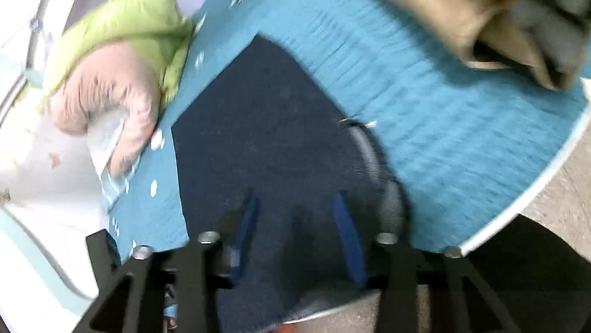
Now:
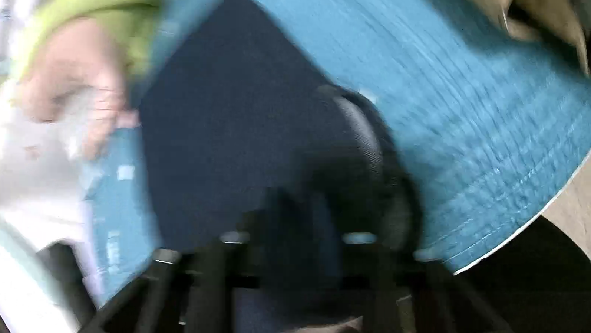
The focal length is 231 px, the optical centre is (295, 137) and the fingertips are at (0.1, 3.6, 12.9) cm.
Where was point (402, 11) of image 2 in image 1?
[395, 54]
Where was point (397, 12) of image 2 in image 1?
[392, 56]
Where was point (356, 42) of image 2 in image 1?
[362, 81]
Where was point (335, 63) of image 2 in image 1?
[349, 98]
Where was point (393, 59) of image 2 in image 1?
[391, 95]
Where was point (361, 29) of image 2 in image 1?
[365, 70]
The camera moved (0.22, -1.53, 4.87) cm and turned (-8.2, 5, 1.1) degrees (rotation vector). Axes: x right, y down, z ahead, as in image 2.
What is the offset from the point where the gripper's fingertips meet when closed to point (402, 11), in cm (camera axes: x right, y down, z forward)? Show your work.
Match in image 1: (395, 54)
Lens distortion: too large to triangulate
Estimated depth ≈ 11.3 cm
Right of the camera ≈ 6.5 cm
Down from the camera ≈ -7.7 cm
Offset = (right, down, depth) − fingertips = (6.5, -7.7, 11.3) − (0.1, 3.6, 12.9) = (6.4, -11.3, -1.6) cm
Between the fingers? no
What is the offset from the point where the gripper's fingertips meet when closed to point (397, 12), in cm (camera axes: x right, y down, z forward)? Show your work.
Match in image 1: (392, 56)
Lens distortion: too large to triangulate
Estimated depth ≈ 11.5 cm
Right of the camera ≈ 6.2 cm
Down from the camera ≈ -7.6 cm
Offset = (right, down, depth) − fingertips = (6.2, -7.6, 11.5) − (0.1, 3.6, 12.9) = (6.1, -11.2, -1.4) cm
Between the fingers? no
